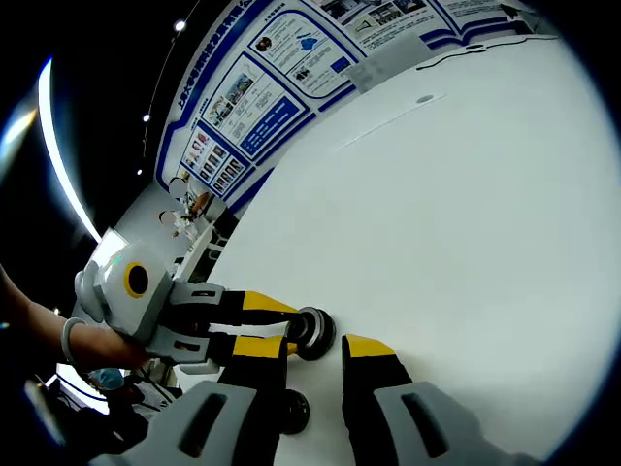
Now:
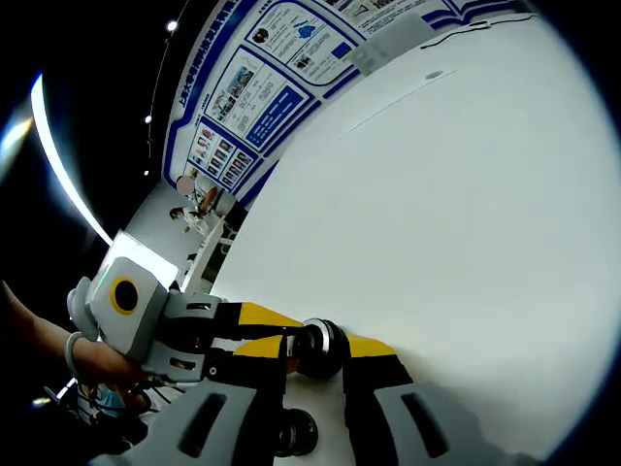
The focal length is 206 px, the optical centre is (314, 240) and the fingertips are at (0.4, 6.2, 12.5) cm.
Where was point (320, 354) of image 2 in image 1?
[313, 338]
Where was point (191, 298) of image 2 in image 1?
[196, 286]
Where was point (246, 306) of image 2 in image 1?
[249, 294]
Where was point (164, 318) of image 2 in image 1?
[169, 304]
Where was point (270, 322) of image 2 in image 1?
[270, 308]
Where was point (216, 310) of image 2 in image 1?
[221, 297]
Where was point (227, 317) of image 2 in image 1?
[231, 304]
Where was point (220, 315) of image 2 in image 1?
[224, 301]
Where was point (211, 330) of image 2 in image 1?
[215, 316]
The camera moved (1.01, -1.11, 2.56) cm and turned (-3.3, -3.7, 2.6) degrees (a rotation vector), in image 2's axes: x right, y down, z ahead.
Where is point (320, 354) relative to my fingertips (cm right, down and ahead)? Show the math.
Same point in image 1: (313, 338)
Lens distortion: too large to triangulate
Estimated depth ≈ 11.4 cm
Right of the camera ≈ 0.4 cm
Down from the camera ≈ 7.1 cm
From the fingertips = (right, down, depth) - fingertips = (0.4, 7.1, 11.4) - (0.4, 6.2, 12.5) = (0.0, 0.9, -1.1) cm
Would the fingertips close on that exact spot? yes
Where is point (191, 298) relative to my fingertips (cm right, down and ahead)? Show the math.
Same point in image 1: (196, 286)
Lens distortion: too large to triangulate
Estimated depth ≈ 15.3 cm
Right of the camera ≈ -10.8 cm
Down from the camera ≈ 5.2 cm
From the fingertips = (right, down, depth) - fingertips = (-10.8, 5.2, 15.3) - (0.4, 6.2, 12.5) = (-11.2, -1.0, 2.8) cm
Would the fingertips close on that exact spot? no
